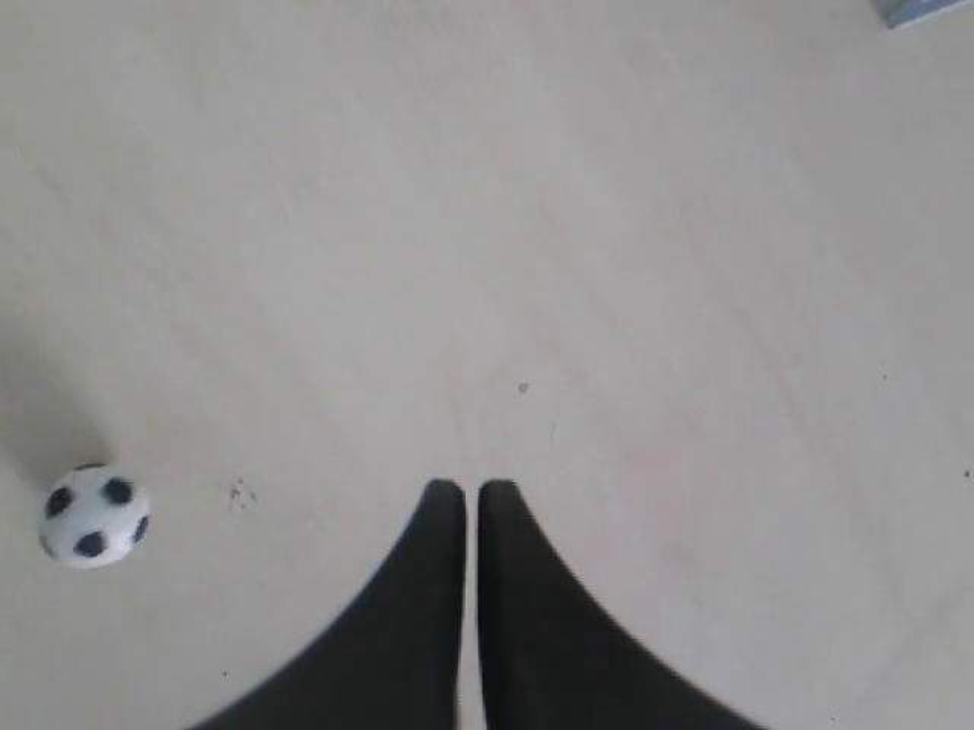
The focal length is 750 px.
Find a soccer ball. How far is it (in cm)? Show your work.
Pixel: (96, 513)
Edge pixels: (66, 564), (121, 477)
Apparent span = √((121 − 66)² + (564 − 477)²) = 103 px
Physical span ≈ 3.7 cm
Depth = focal length × physical span ÷ apparent span = 750 × 3.7 ÷ 103 = 26.9 cm
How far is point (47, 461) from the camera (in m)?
0.278
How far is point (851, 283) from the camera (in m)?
0.385
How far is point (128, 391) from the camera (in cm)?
28.5
